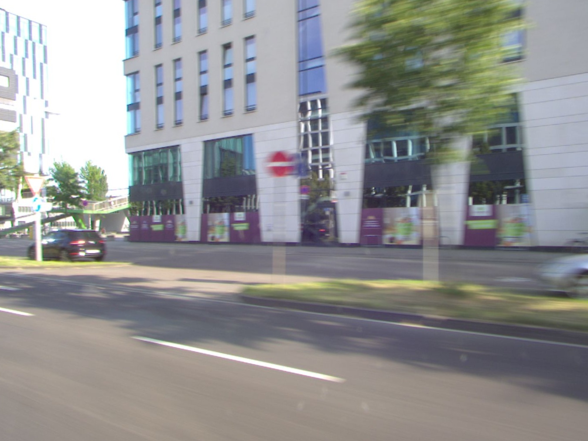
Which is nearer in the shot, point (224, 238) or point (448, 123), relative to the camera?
point (448, 123)

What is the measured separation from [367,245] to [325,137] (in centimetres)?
850

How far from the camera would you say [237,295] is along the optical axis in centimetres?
944

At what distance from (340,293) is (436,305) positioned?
203 centimetres

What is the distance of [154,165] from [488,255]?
24.5 m

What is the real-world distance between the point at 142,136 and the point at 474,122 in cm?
3047

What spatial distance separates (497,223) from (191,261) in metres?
14.0

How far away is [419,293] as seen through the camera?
8319 millimetres

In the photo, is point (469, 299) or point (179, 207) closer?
point (469, 299)

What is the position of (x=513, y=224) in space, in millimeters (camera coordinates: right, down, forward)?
(9955, 188, 19155)

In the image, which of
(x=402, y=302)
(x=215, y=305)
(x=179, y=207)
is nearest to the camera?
(x=402, y=302)

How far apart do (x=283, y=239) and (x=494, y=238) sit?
38.6ft

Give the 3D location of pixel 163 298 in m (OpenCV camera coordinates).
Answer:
(-2.83, 1.64, 9.39)

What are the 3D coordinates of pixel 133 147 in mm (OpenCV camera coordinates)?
(-12545, -5471, 33858)

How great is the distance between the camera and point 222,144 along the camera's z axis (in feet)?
94.9

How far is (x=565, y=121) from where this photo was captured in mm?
17921

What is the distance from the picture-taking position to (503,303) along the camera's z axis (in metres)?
7.58

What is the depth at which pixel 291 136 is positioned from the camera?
84.1 ft

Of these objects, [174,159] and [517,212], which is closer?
[517,212]

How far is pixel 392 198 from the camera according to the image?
2235cm

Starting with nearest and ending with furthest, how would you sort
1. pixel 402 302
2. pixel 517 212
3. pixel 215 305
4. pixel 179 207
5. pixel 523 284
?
pixel 402 302 → pixel 215 305 → pixel 523 284 → pixel 517 212 → pixel 179 207

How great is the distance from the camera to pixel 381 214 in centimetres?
2266

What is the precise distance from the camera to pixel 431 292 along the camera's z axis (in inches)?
329
